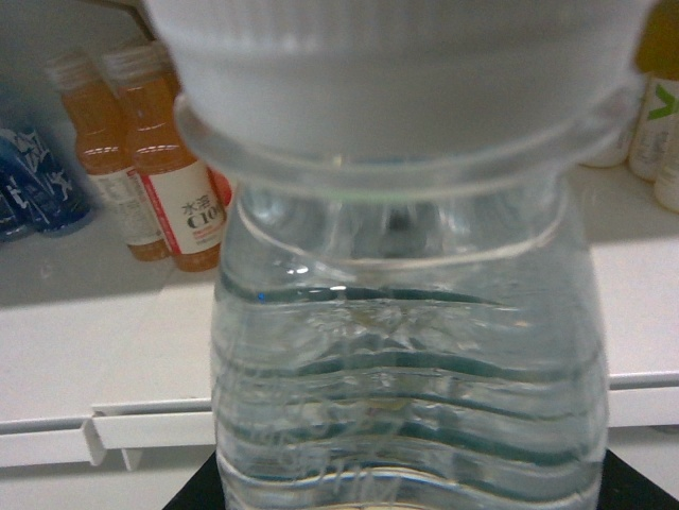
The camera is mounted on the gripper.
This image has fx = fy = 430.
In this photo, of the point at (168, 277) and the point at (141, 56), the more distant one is the point at (168, 277).
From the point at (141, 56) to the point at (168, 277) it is 20 centimetres.
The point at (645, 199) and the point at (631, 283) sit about 14 centimetres from each other.
